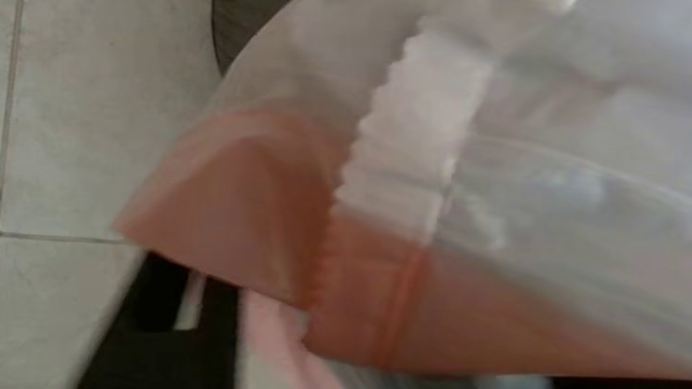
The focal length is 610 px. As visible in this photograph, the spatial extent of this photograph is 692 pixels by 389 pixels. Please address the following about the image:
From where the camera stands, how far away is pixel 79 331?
0.367 m

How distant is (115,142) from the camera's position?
340 mm

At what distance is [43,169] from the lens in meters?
0.329

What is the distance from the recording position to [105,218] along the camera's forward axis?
0.350 metres

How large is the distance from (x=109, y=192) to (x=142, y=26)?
0.097 m

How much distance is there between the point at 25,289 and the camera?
34.5 cm

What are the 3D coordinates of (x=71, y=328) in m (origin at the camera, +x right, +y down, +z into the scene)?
(-0.168, 0.081, 0.363)

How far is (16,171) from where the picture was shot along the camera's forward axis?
1.062 feet

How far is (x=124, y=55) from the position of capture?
329mm

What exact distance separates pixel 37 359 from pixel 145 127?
15.6cm

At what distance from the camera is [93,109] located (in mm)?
330

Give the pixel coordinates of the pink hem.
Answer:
(243, 200)

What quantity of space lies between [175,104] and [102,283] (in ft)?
0.383

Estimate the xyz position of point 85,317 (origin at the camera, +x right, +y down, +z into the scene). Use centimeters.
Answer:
(-16.0, 7.5, 36.4)

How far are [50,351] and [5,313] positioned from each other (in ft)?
0.119
